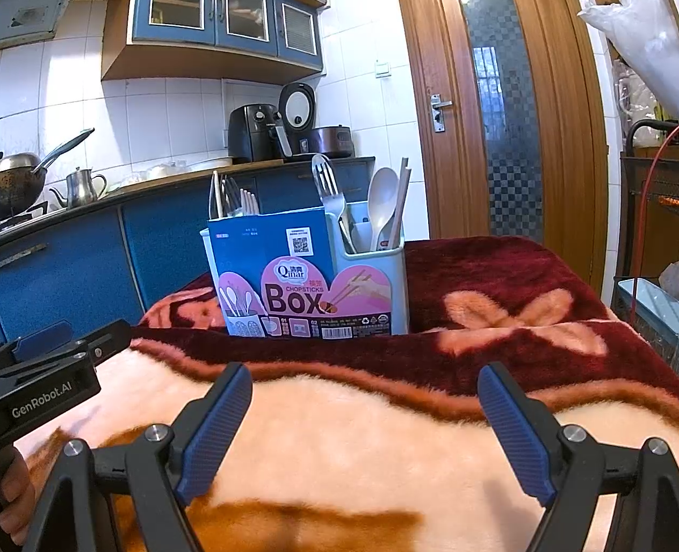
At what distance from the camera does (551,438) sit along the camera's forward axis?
64mm

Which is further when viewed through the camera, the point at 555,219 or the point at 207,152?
the point at 207,152

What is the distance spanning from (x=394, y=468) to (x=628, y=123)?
1.337 meters

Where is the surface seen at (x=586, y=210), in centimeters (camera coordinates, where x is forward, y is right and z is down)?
(110.9, 106.0, -28.8)

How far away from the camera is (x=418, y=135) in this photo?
4.706 feet

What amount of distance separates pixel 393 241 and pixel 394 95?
4.740 feet

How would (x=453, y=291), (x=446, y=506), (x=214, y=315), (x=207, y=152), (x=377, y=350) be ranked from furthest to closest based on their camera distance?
(x=207, y=152) → (x=214, y=315) → (x=453, y=291) → (x=377, y=350) → (x=446, y=506)

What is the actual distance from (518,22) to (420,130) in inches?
28.90

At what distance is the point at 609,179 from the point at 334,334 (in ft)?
4.666

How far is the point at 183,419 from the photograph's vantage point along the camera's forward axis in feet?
0.261

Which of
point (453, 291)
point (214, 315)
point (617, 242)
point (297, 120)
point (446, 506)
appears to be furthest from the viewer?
point (297, 120)

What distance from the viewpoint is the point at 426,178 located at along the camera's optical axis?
57.74 inches

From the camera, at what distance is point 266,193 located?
1.065 m

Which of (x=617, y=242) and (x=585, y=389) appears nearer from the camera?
(x=585, y=389)

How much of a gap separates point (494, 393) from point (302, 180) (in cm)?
119.7

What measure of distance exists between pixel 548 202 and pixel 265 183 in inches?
45.97

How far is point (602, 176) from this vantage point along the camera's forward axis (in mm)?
1018

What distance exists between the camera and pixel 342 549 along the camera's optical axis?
103 mm

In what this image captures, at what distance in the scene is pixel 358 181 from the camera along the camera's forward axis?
1.533m

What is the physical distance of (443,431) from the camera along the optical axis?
16.3 cm

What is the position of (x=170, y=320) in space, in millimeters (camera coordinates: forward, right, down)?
(411, -235, 61)

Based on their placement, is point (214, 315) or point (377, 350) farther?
point (214, 315)

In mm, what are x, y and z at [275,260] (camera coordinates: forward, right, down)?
(276, -54, -13)
